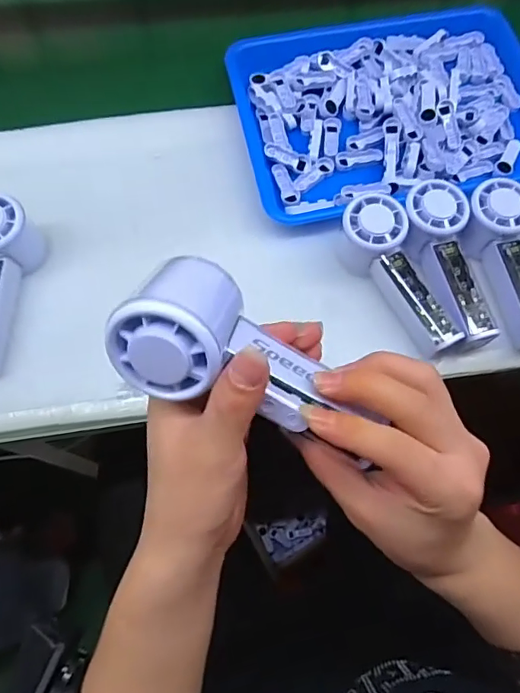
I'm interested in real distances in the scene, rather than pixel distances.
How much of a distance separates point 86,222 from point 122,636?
0.40m

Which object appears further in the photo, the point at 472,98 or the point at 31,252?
the point at 472,98

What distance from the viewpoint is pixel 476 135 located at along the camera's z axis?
1.694 feet

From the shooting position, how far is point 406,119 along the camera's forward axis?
51.8 cm

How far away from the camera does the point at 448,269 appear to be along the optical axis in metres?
0.43

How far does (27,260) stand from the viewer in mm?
468

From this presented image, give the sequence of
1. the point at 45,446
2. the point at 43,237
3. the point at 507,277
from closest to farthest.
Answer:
1. the point at 507,277
2. the point at 43,237
3. the point at 45,446

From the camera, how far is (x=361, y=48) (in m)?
0.56

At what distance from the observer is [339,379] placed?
0.25 meters

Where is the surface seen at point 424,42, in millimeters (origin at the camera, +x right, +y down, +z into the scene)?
(194, -357, 565)

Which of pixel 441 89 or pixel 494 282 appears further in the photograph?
pixel 441 89

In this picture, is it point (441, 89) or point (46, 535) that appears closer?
point (441, 89)

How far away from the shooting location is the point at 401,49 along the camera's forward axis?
56.7 centimetres

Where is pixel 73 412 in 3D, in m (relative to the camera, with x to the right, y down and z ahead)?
(-0.158, 0.056, 0.432)

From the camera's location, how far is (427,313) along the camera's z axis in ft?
1.36

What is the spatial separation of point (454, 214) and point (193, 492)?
335mm

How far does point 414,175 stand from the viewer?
497mm

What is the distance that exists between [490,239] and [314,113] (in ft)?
0.78

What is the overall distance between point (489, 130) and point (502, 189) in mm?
126

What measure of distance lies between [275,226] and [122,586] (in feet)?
1.12

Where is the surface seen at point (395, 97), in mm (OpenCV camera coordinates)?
(148, -271, 527)

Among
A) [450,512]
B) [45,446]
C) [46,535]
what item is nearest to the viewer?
[450,512]

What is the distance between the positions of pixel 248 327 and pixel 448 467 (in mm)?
124
